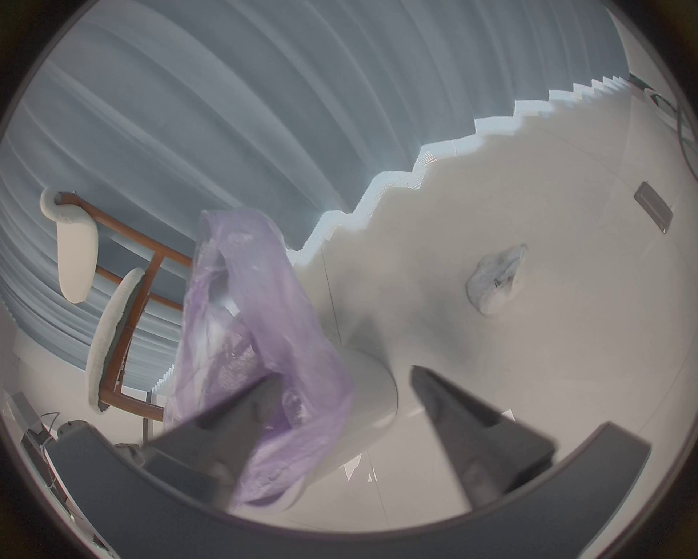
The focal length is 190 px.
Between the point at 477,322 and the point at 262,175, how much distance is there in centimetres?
58.4

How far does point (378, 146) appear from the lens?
0.44 m

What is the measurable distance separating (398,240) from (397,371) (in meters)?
0.28

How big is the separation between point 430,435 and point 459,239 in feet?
1.17

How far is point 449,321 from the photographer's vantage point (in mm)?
293

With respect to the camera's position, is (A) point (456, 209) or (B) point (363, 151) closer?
(A) point (456, 209)

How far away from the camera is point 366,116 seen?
0.36m

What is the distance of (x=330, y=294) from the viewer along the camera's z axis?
47.1cm

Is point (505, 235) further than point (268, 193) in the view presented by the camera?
No

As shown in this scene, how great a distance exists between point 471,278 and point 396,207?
0.910 ft

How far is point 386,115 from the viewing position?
0.36 m

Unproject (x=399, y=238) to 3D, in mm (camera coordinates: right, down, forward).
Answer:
(121, -95, 426)

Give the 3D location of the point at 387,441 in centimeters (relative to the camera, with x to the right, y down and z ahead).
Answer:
(6.4, 26.6, 24.4)

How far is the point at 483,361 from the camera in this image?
234 mm

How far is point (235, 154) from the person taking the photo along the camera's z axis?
0.37 m

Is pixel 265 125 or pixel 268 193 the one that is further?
pixel 268 193

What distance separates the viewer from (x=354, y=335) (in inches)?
15.41

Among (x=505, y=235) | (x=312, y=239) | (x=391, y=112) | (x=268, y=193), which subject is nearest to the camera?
(x=505, y=235)

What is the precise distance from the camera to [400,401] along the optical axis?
277 mm

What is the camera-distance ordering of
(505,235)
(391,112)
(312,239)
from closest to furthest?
(505,235) → (391,112) → (312,239)

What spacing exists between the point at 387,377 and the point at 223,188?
1.796ft

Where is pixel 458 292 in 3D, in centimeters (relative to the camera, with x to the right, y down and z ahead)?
(19.7, 2.3, 30.5)

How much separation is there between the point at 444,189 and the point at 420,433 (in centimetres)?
51.6
